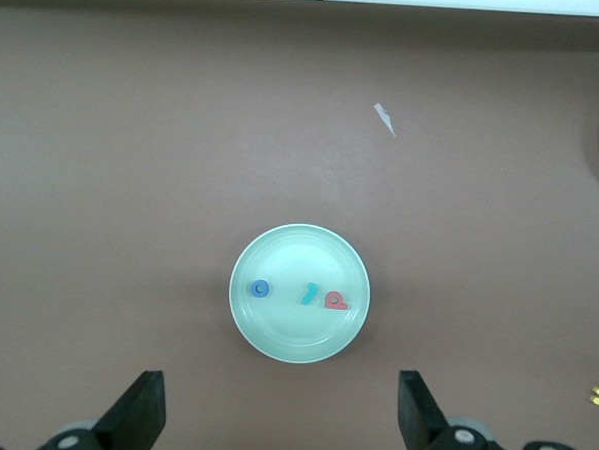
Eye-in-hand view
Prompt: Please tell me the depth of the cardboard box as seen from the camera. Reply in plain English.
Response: I can't spot any cardboard box.

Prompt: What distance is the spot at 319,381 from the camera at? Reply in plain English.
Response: The z-distance from the camera to the spot at 319,381 is 58.2 centimeters.

